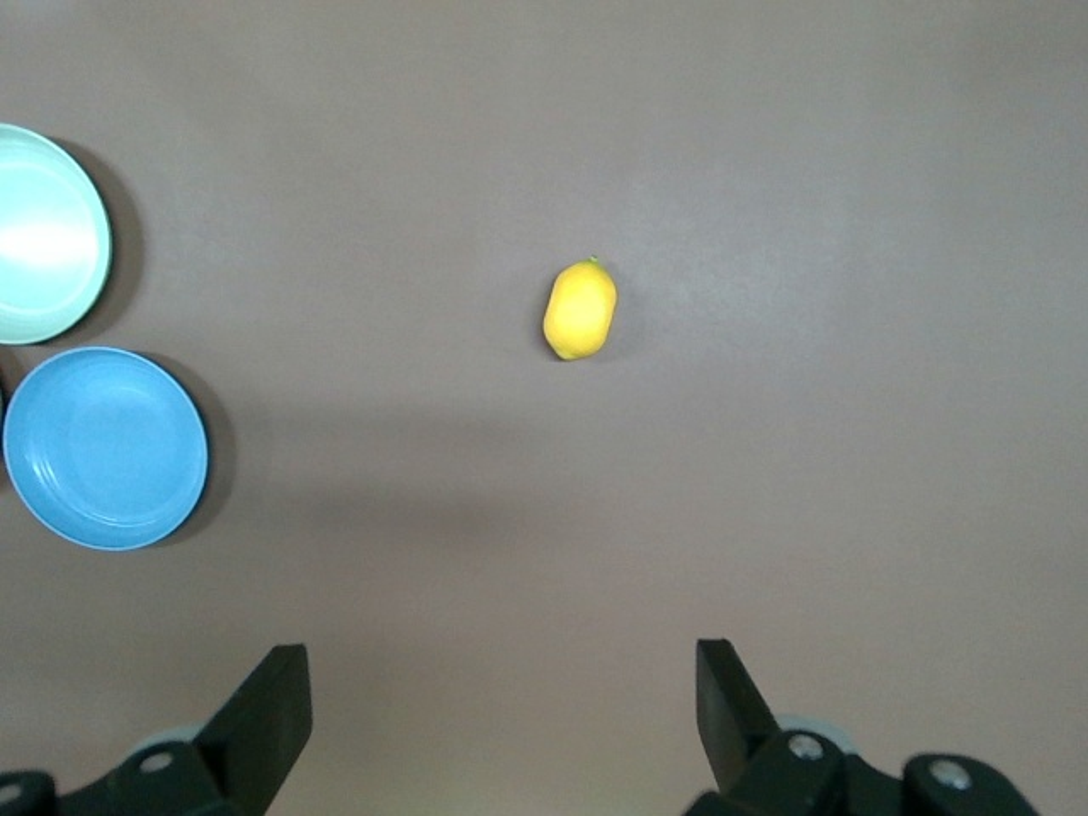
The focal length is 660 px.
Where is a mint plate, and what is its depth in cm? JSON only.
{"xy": [50, 233], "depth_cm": 60.9}
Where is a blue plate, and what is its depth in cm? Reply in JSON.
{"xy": [107, 449], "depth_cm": 63.9}
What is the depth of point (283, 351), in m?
0.629
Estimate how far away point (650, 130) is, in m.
0.590
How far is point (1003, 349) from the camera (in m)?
0.600
